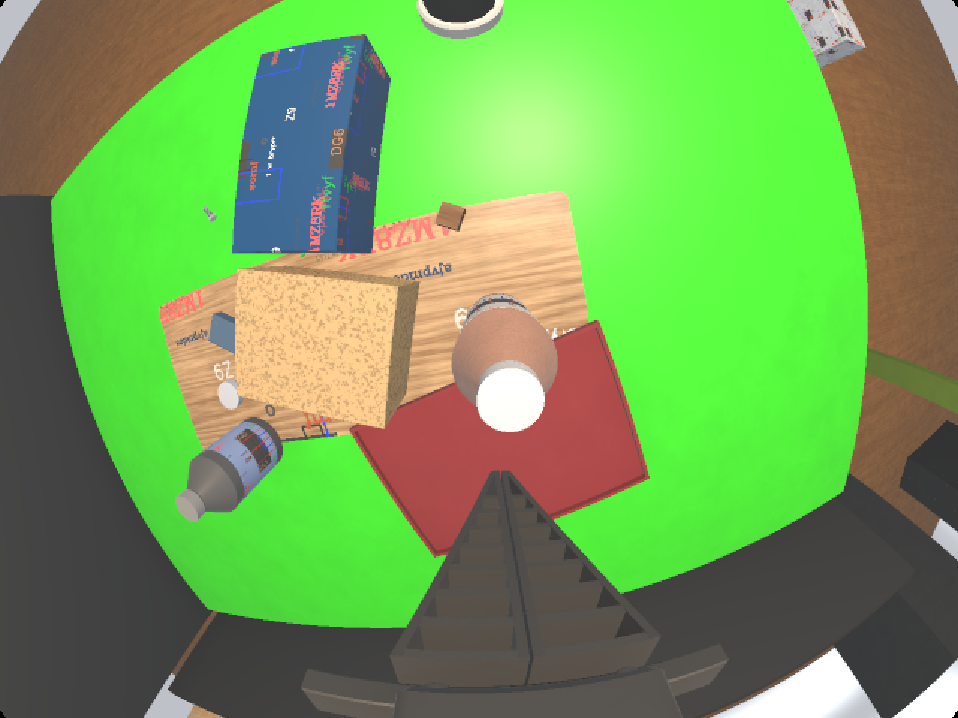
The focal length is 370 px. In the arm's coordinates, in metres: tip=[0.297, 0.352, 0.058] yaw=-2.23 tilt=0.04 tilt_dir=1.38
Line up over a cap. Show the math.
Cap: pixel (229, 395)
Where the gripper would land: (496, 411)
Gap right in the image ≈ -0.312 m
Gap up in the image ≈ -0.055 m, after correcting for the viewing angle (in raw pixels, the point is above the landing spot)
Image right, in the arm's axes = (cos(yaw), sin(yaw)) = (cos(-2.23), sin(-2.23)) = (-0.612, -0.790)
Image up, in the arm's axes = (-sin(yaw), cos(yaw)) = (0.790, -0.612)
Move = gap right × image right + gap up × image up = -0.312 × (-0.612, -0.790) + (-0.055) × (0.790, -0.612) = (0.147, 0.280) m
Target = tip + move = (0.297, 0.352) + (0.147, 0.280) = (0.444, 0.632) m
Distance to move = √(0.147² + 0.280²) = 0.316 m
Lined up before moving (within 0.02 m)? 0.316 ≥ 0.02, so no
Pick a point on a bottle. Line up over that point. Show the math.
Bottle: pixel (509, 380)
Where the gripper would land: (496, 411)
Gap right in the image ≈ 0.004 m
Gap up in the image ≈ 0.034 m
Image right, in the arm's axes = (cos(yaw), sin(yaw)) = (cos(-2.23), sin(-2.23)) = (-0.612, -0.790)
Image up, in the arm's axes = (-sin(yaw), cos(yaw)) = (0.790, -0.612)
Move = gap right × image right + gap up × image up = 0.004 × (-0.612, -0.790) + 0.034 × (0.790, -0.612) = (0.024, -0.024) m
Target = tip + move = (0.297, 0.352) + (0.024, -0.024) = (0.321, 0.328) m
Distance to move = √(0.024² + (-0.024)²) = 0.034 m
Lined up before moving (within 0.02 m)? 0.034 ≥ 0.02, so no
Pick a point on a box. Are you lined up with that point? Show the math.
Box: pixel (324, 341)
Where the gripper would land: (496, 411)
Gap right in the image ≈ -0.134 m
Gap up in the image ≈ 0.026 m
Image right, in the arm's axes = (cos(yaw), sin(yaw)) = (cos(-2.23), sin(-2.23)) = (-0.612, -0.790)
Image up, in the arm's axes = (-sin(yaw), cos(yaw)) = (0.790, -0.612)
Move = gap right × image right + gap up × image up = -0.134 × (-0.612, -0.790) + 0.026 × (0.790, -0.612) = (0.103, 0.090) m
Target = tip + move = (0.297, 0.352) + (0.103, 0.090) = (0.400, 0.442) m
Distance to move = √(0.103² + 0.090²) = 0.137 m
Lined up (within 0.02 m)? 0.137 ≥ 0.02, so no
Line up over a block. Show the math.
Block: pixel (223, 331)
Where the gripper would land: (496, 411)
Gap right in the image ≈ -0.300 m
Gap up in the image ≈ 0.024 m
Image right, in the arm's axes = (cos(yaw), sin(yaw)) = (cos(-2.23), sin(-2.23)) = (-0.612, -0.790)
Image up, in the arm's axes = (-sin(yaw), cos(yaw)) = (0.790, -0.612)
Move = gap right × image right + gap up × image up = -0.300 × (-0.612, -0.790) + 0.024 × (0.790, -0.612) = (0.203, 0.222) m
Target = tip + move = (0.297, 0.352) + (0.203, 0.222) = (0.500, 0.574) m
Distance to move = √(0.203² + 0.222²) = 0.301 m
Lined up before moving (within 0.02 m)? 0.301 ≥ 0.02, so no
